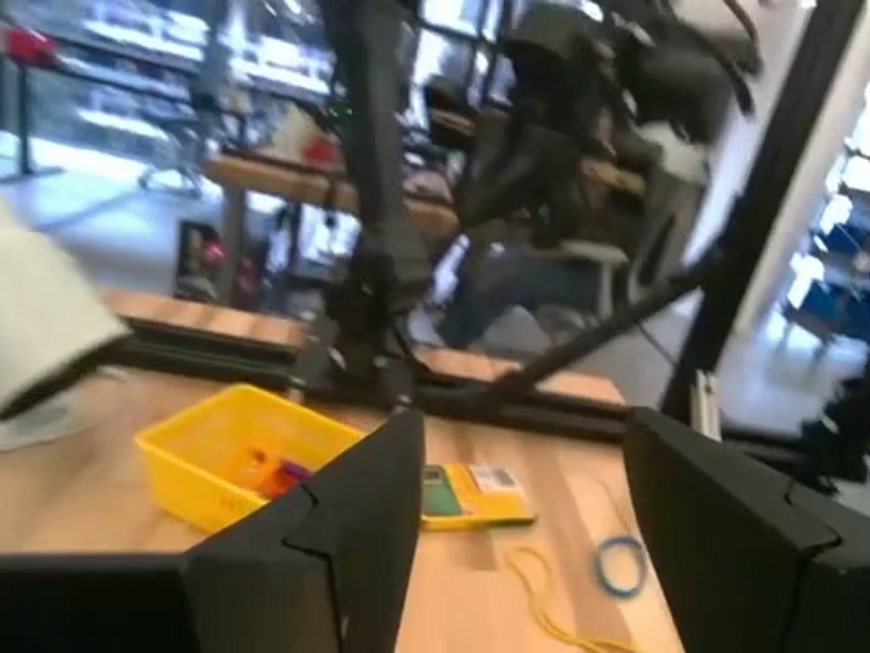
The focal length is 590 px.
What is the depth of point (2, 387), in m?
0.383
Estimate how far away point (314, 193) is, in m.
1.798
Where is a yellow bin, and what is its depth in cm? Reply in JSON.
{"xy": [198, 445], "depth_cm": 43.4}
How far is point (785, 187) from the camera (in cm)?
57.0
